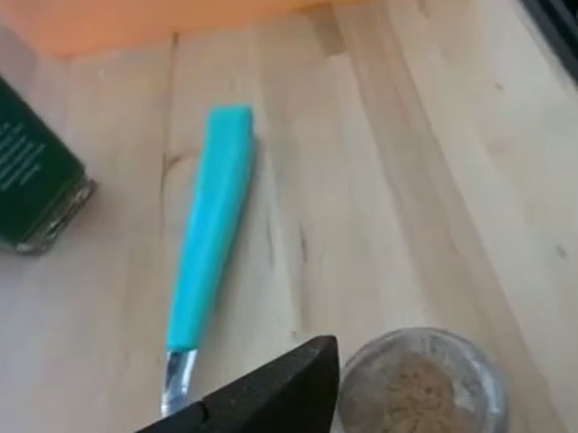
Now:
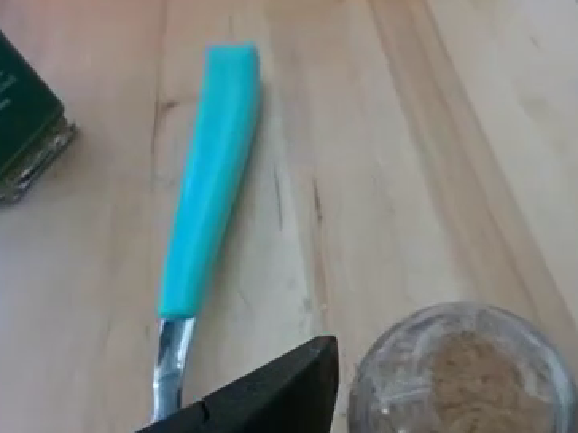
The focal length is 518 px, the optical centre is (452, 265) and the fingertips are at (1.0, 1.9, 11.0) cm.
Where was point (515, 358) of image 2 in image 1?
[453, 375]
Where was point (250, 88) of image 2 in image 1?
[245, 145]
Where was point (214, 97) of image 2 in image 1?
[213, 154]
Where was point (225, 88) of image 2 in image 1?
[223, 146]
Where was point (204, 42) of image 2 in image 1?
[206, 101]
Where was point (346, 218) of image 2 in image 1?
[329, 259]
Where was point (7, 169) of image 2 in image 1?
[37, 224]
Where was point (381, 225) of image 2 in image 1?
[358, 262]
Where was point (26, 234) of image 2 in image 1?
[54, 278]
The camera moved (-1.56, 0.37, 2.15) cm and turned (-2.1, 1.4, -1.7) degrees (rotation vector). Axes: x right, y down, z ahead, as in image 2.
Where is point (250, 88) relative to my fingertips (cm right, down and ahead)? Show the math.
Match in image 1: (245, 145)
Lens distortion: small
Corrected for the turn = (245, 145) rotated by (2.1, -1.4, 1.7) degrees = (232, 117)
Parallax in y = 117 − 88 = 29 px
Pixels from centre = 117 − 265 = -148 px
Depth = (focal length × move down − pixels from centre × move ahead) / parallax = (518 × 0.37 − (-148) × 2.15) / 29 = (191.66 − (-318.2)) / 29 = 509.86 / 29 = 17.6 cm
Right of the camera = (x − centre x) × depth / focal length = (250 − 452) × 17.6 / 518 = -6.9 cm
Down from the camera = (y − centre y) × depth / focal length = (88 − 265) × 17.6 / 518 = -6.0 cm
From the fingertips = (right, down, depth) − fingertips = (-6.9, -6.0, 17.6) − (1.0, 1.9, 11.0) = (-7.9, -7.9, 6.6) cm
If I closed now, would that point be between the fingertips? no
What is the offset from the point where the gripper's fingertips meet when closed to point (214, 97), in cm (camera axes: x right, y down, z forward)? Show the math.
Match in image 1: (213, 154)
Lens distortion: small
Corrected for the turn = (213, 154) rotated by (2.1, -1.4, 1.7) degrees = (199, 125)
Parallax in y = 125 − 97 = 28 px
Pixels from centre = 125 − 265 = -140 px
Depth = (focal length × move down − pixels from centre × move ahead) / parallax = (518 × 0.37 − (-140) × 2.15) / 28 = (191.66 − (-301)) / 28 = 492.66 / 28 = 17.6 cm
Right of the camera = (x − centre x) × depth / focal length = (214 − 452) × 17.6 / 518 = -8.1 cm
Down from the camera = (y − centre y) × depth / focal length = (97 − 265) × 17.6 / 518 = -5.7 cm
From the fingertips = (right, down, depth) − fingertips = (-8.1, -5.7, 17.6) − (1.0, 1.9, 11.0) = (-9.1, -7.6, 6.6) cm
If I closed now, would that point be between the fingertips? no
